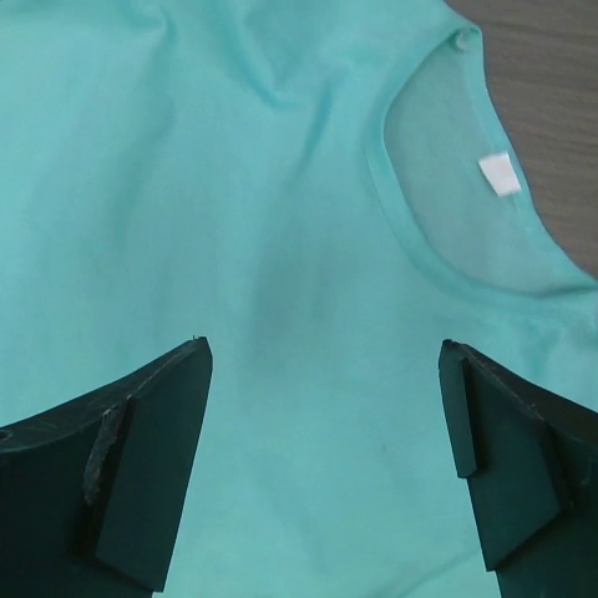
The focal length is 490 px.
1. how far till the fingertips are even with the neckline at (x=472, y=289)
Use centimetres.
11.0 centimetres
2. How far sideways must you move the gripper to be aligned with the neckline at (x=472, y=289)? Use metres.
right 0.085 metres
